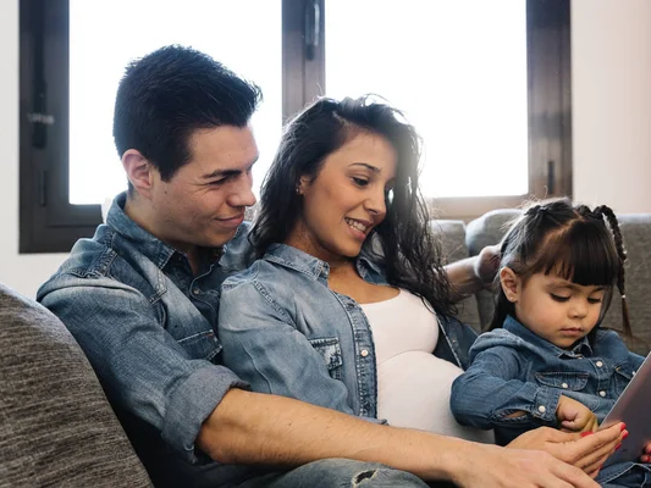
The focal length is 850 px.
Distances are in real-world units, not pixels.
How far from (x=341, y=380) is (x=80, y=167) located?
2157mm

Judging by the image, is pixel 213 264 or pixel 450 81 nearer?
pixel 213 264

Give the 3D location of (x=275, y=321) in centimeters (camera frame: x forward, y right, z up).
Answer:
(135, -8, -12)

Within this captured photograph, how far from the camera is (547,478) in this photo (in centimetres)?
109

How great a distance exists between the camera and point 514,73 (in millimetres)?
3338

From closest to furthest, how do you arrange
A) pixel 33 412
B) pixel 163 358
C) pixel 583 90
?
pixel 33 412 < pixel 163 358 < pixel 583 90

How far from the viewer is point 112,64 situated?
10.9 ft

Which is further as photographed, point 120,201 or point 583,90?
point 583,90

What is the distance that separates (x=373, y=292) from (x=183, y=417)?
0.60 m

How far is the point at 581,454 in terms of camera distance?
46.8 inches

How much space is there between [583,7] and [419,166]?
1839mm

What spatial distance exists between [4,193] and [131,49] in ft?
2.43

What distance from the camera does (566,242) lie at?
153cm

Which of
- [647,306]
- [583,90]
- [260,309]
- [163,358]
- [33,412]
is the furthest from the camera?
[583,90]

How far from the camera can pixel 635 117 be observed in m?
3.18

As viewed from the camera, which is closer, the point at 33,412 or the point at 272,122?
the point at 33,412

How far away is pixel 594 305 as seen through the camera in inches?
60.8

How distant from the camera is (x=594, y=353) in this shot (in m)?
1.59

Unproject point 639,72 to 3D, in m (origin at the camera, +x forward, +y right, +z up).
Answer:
(3.18, 1.18, 0.64)

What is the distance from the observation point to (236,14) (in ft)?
10.9

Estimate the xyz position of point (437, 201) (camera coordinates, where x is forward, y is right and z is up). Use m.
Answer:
(3.23, 0.43, 0.16)

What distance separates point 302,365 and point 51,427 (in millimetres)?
445

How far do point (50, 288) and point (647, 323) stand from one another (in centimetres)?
143
